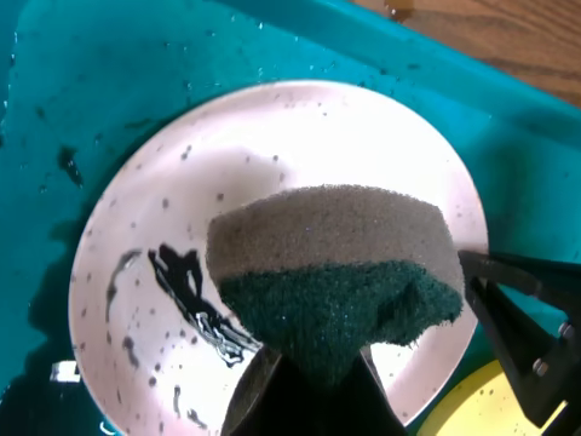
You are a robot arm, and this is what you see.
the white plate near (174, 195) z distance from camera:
17 centimetres
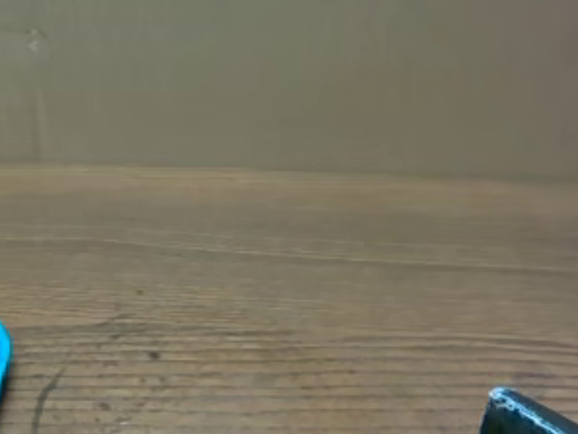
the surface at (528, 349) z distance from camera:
43 centimetres
